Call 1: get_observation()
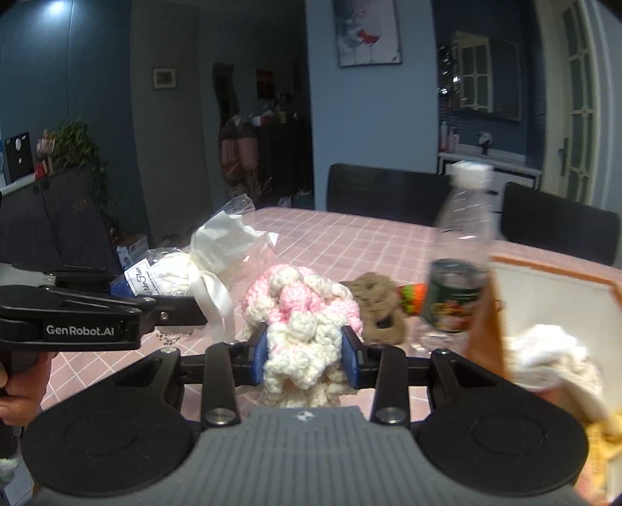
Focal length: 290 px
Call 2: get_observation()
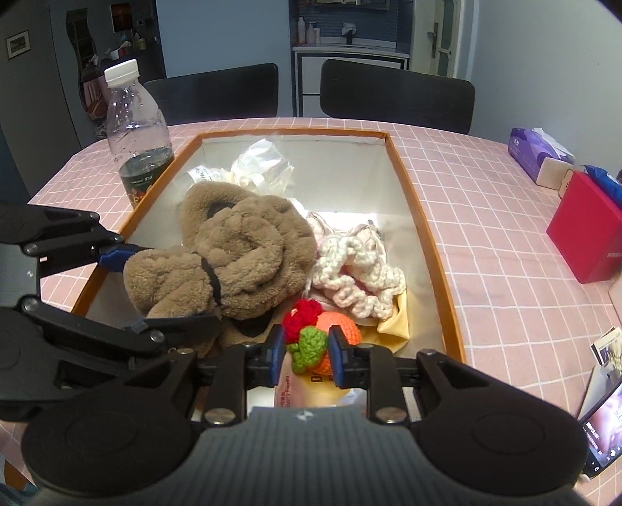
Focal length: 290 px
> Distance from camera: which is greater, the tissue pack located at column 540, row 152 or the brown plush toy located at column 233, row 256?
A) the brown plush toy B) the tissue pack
B) the tissue pack
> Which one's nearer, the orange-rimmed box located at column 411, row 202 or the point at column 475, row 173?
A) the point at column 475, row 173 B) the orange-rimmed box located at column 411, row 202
B) the orange-rimmed box located at column 411, row 202
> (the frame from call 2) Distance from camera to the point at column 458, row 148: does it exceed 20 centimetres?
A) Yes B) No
A) Yes
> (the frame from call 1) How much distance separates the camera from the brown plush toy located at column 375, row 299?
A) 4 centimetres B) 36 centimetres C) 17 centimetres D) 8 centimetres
B) 36 centimetres
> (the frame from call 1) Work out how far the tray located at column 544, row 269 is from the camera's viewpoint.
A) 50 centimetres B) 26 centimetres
B) 26 centimetres
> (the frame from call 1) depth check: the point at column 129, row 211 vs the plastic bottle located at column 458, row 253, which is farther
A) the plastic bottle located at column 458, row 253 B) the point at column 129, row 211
B) the point at column 129, row 211
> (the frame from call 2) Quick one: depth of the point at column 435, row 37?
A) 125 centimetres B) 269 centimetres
A) 125 centimetres
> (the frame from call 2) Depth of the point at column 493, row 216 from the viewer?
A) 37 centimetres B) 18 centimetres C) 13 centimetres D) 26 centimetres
A) 37 centimetres
